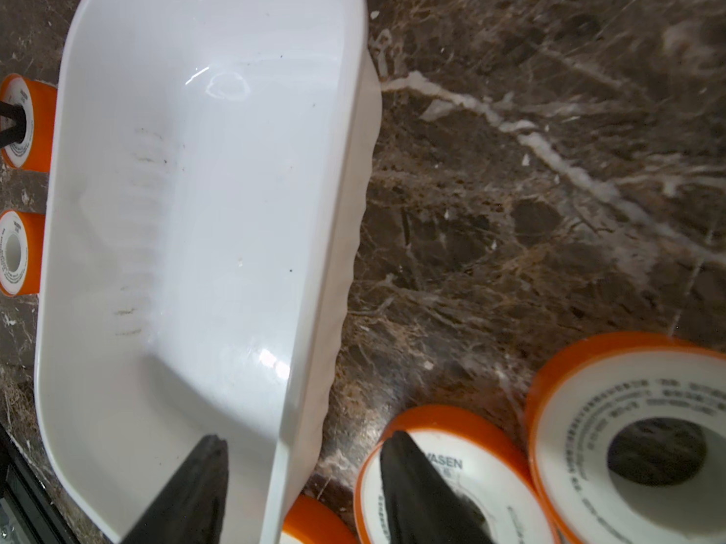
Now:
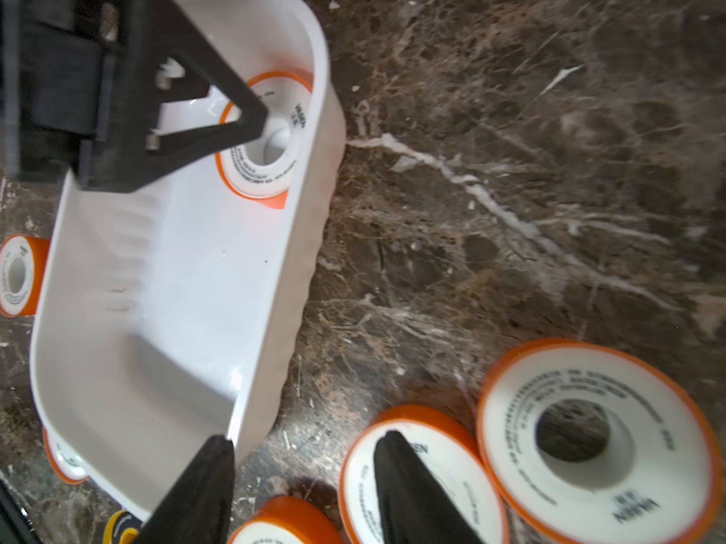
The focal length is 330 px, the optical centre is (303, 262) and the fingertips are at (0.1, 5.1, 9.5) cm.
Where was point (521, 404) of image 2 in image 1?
[590, 420]
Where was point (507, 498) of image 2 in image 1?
[564, 530]
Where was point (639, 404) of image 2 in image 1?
out of view
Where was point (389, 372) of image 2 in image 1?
[415, 366]
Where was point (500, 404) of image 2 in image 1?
[561, 418]
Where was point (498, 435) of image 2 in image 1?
[556, 455]
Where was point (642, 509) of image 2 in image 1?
out of view
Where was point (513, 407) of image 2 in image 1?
[578, 423]
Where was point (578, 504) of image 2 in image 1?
out of view
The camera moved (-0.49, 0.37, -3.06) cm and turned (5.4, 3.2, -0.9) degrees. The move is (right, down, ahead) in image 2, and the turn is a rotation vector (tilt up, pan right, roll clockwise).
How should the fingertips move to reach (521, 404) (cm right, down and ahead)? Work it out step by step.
In image 1: (590, 420)
Lens distortion: small
Without the rotation = (590, 420) rotated by (-5.4, -3.2, 0.9) degrees = (570, 456)
Parallax in y = 456 - 404 = 52 px
Pixels from centre = 456 - 262 = 194 px
Depth = (focal length * move down - pixels from centre * move ahead) / parallax = (330 * 0.37 - 194 * (-3.06)) / 52 = (122.1 - (-593.64)) / 52 = 715.74 / 52 = 13.8 cm
Right of the camera ~ 9.1 cm
Down from the camera ~ 5.6 cm
Offset = (right, down, depth) - fingertips = (9.1, 5.6, 13.8) - (0.1, 5.1, 9.5) = (9.0, 0.5, 4.3) cm
If I closed now, would that point be between the fingertips? no
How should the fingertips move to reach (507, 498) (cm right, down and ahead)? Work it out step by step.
In image 1: (564, 530)
Lens distortion: small
Without the rotation = (564, 530) rotated by (-5.4, -3.2, 0.9) degrees = (551, 577)
Parallax in y = 577 - 498 = 79 px
Pixels from centre = 577 - 262 = 315 px
Depth = (focal length * move down - pixels from centre * move ahead) / parallax = (330 * 0.37 - 315 * (-3.06)) / 79 = (122.1 - (-963.9)) / 79 = 1086 / 79 = 13.7 cm
Right of the camera ~ 8.5 cm
Down from the camera ~ 9.1 cm
Offset = (right, down, depth) - fingertips = (8.5, 9.1, 13.7) - (0.1, 5.1, 9.5) = (8.4, 4.0, 4.2) cm
If I closed now, would that point be between the fingertips? no
